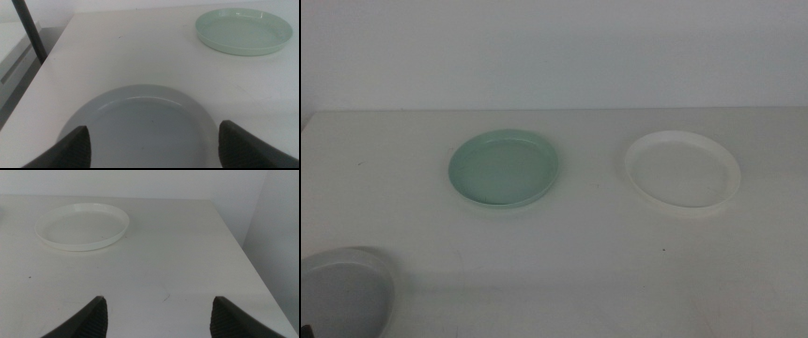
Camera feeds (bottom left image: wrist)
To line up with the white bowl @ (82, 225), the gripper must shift left.
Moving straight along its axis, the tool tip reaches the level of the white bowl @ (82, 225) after 36.0 cm.
